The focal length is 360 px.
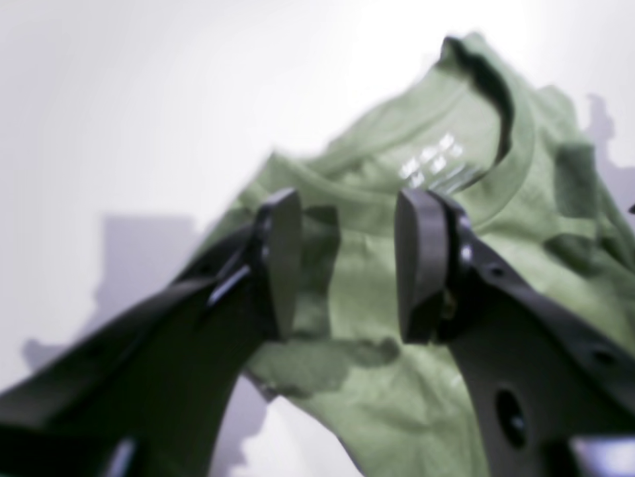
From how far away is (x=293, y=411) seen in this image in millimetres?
190

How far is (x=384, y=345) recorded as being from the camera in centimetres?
19.6

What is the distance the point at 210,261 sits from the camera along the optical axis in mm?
90

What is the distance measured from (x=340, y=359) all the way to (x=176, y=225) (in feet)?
0.371

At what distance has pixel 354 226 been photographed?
0.205 meters

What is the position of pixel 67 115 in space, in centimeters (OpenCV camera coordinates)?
(-12.9, -6.4, 20.2)

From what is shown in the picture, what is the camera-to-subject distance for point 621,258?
0.205 metres

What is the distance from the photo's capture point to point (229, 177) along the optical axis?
205mm

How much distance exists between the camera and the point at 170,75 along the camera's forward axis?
20.9 centimetres

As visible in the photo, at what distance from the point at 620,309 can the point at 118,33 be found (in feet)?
1.082

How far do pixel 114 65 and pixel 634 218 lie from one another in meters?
0.338

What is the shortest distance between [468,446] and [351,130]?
191mm

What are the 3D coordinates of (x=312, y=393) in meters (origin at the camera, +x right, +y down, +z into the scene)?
(-0.002, 0.081, 0.189)

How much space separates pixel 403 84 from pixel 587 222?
145 mm

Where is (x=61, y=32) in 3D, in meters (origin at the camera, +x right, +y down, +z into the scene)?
(-0.135, -0.110, 0.207)

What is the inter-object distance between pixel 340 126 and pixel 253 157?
54 millimetres

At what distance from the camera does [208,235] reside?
198 millimetres

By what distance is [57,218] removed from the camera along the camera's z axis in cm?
19.6
